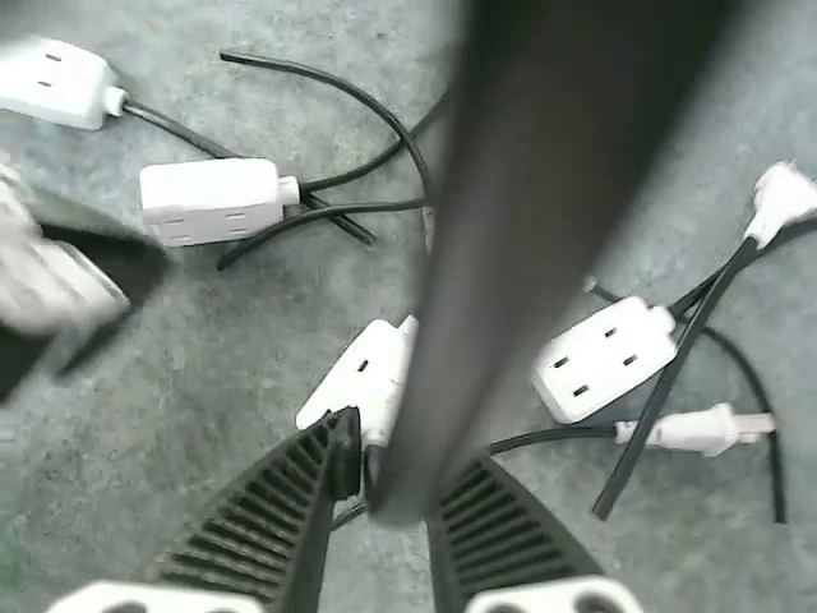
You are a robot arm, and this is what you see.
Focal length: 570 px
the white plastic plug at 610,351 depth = 8.6 in
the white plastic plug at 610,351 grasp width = 1.2 in
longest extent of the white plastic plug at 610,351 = 2.3 in
